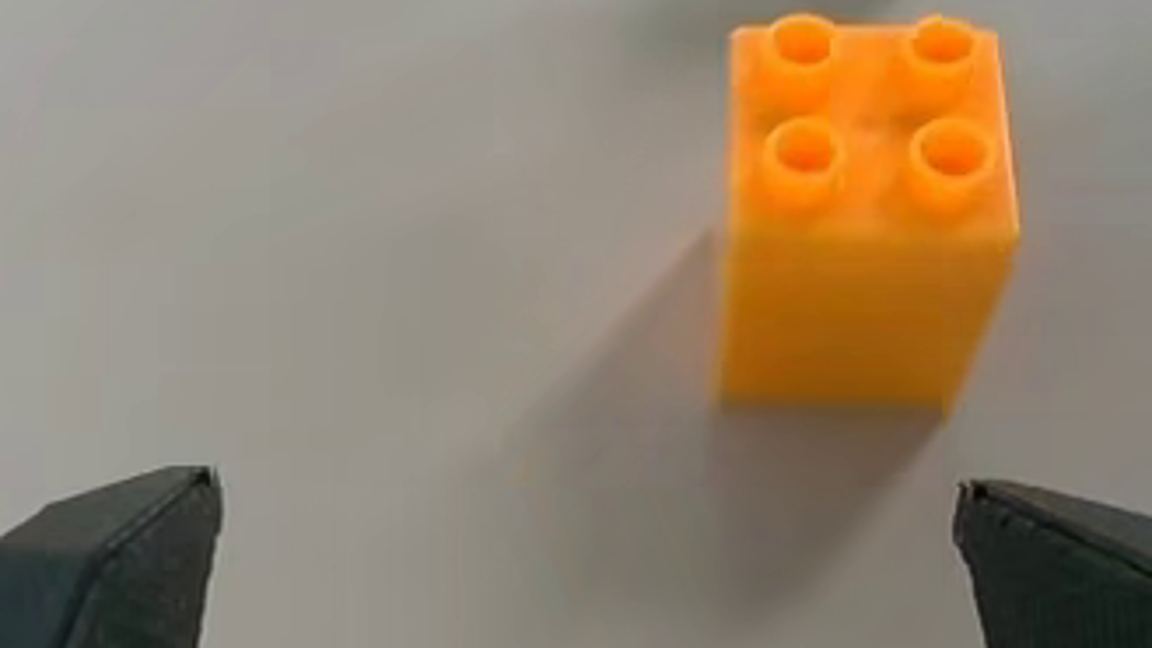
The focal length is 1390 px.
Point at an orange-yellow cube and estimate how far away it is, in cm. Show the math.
Position in the image: (870, 166)
Opposite edges: (865, 401), (878, 30)
Size in pixels = √((878 − 865)² + (401 − 30)²) = 371 px
Real size ≈ 4.7 cm
Depth = focal length × real size / size in pixels = 1390 × 4.7 / 371 = 17.6 cm
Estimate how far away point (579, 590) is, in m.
0.175
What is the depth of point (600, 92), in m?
0.212
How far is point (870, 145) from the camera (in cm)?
16.2
